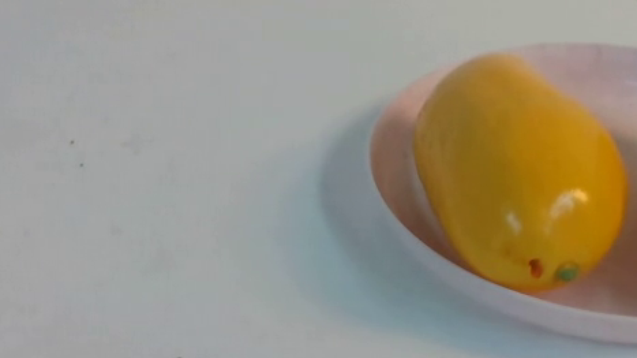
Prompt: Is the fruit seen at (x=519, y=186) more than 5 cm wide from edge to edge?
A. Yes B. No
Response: A

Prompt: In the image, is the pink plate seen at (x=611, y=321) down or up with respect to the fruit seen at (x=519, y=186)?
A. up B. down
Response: B

